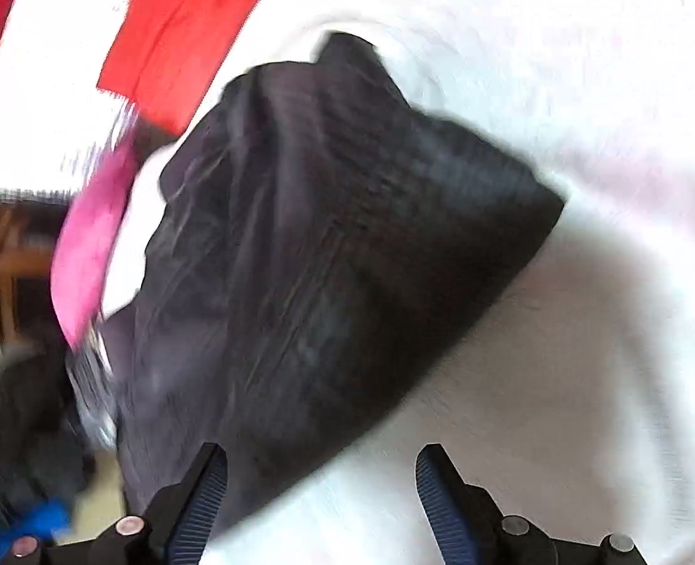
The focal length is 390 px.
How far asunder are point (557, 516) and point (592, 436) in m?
0.039

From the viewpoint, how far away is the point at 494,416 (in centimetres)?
16.8

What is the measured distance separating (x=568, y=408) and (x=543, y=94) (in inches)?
5.47

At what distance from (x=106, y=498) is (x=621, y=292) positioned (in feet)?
3.203

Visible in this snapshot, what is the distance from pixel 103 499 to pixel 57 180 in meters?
0.906

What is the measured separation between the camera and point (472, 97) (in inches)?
6.71

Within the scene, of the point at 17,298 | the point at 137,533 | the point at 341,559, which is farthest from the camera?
the point at 17,298

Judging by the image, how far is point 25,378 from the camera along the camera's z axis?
26.55 inches

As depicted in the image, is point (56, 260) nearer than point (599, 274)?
No

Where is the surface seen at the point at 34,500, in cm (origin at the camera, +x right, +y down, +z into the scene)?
(-70.6, 45.8, 54.1)

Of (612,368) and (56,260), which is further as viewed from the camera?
(56,260)

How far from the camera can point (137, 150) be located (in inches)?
34.99

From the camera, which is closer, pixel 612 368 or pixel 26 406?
pixel 612 368

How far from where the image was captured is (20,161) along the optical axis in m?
0.775

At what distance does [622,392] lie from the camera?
0.414ft

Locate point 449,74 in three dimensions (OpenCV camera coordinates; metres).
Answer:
(0.056, -0.115, 0.183)

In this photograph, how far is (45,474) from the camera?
1.856 feet

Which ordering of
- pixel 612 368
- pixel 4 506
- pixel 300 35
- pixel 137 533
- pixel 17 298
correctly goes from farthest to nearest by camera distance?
1. pixel 17 298
2. pixel 4 506
3. pixel 300 35
4. pixel 612 368
5. pixel 137 533

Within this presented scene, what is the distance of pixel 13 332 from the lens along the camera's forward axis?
90.3cm

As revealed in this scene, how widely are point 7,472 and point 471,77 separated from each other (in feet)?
3.302

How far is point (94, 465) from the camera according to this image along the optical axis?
2.260 feet

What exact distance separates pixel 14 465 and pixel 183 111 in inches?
34.10

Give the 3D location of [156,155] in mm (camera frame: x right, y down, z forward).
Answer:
(-407, -296, 740)
